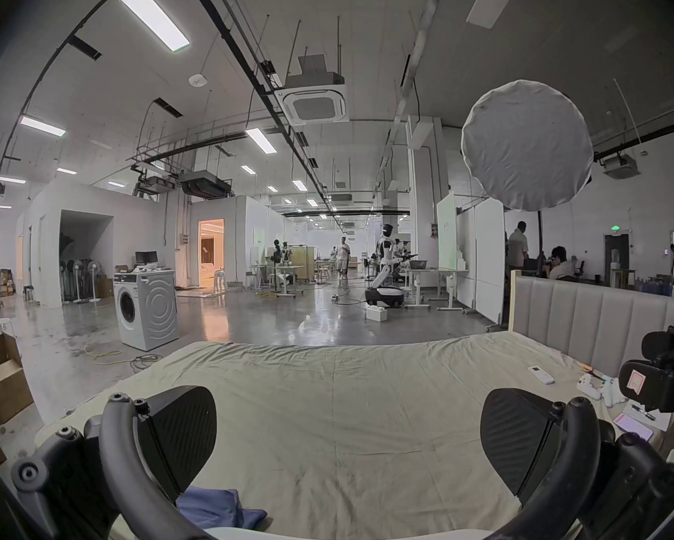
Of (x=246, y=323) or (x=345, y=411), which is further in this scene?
(x=246, y=323)

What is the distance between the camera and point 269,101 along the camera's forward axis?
3.300 meters

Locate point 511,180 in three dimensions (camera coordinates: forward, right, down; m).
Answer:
(1.140, 1.078, -0.563)

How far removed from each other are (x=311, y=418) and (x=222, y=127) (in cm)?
738.0

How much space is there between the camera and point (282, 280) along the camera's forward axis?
6026 mm

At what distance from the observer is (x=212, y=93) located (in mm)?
4325

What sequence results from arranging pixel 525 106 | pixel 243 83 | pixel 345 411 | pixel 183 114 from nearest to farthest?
pixel 345 411 → pixel 525 106 → pixel 243 83 → pixel 183 114

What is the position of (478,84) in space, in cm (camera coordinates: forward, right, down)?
(362.9, 311.5, -423.0)

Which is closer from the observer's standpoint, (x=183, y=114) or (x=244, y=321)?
(x=244, y=321)

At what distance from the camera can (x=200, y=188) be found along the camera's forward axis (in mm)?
5879

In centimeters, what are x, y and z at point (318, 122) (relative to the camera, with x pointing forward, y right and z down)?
(352.1, -34.8, -249.5)

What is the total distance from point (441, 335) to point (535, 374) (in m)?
2.024

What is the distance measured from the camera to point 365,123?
6103 mm

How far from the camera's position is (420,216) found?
577.1cm

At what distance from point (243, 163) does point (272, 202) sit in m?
1.693

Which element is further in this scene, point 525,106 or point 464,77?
point 464,77

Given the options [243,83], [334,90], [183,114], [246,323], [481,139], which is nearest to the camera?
[481,139]

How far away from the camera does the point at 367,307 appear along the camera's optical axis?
11.953ft

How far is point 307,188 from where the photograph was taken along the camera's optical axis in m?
7.638

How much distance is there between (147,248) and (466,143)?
7.872 m

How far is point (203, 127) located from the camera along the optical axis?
549.0 cm

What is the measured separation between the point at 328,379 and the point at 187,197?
8.102 metres

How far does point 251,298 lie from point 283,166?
4.390 metres
